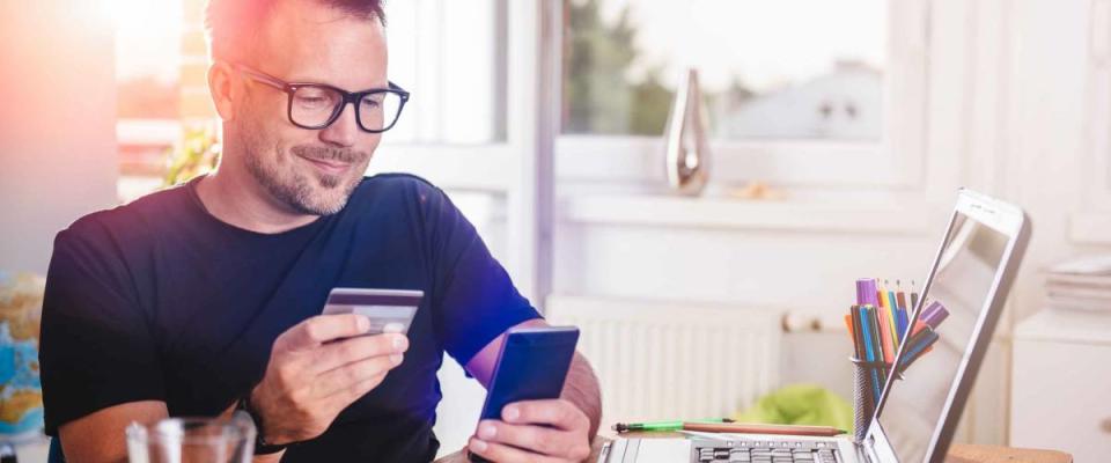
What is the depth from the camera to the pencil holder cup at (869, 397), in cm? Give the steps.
Edges: (858, 358), (860, 439)
Physical size across the line of sight ≈ 8.8 cm
Size in the image = √((860 − 858)² + (439 − 358)²) = 81 px
Focal length ≈ 1240 px
Distance = focal length × physical size / size in the image = 1240 × 8.8 / 81 = 134.7 cm
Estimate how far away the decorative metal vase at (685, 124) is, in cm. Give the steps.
Edges: (689, 68), (689, 196)
Physical size across the line of sight ≈ 27.6 cm
Size in the image = 196 − 68 = 128 px
Distance = focal length × physical size / size in the image = 1240 × 27.6 / 128 = 267.4 cm
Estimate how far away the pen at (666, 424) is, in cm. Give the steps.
Edges: (613, 428), (732, 422)
Physical size across the line of sight ≈ 13.9 cm
Size in the image = √((732 − 613)² + (428 − 422)²) = 119 px
Distance = focal length × physical size / size in the image = 1240 × 13.9 / 119 = 144.8 cm
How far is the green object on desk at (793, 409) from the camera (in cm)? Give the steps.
Edges: (735, 415), (853, 425)
Physical size across the line of sight ≈ 23.8 cm
Size in the image = √((853 − 735)² + (425 − 415)²) = 118 px
Distance = focal length × physical size / size in the image = 1240 × 23.8 / 118 = 250.1 cm
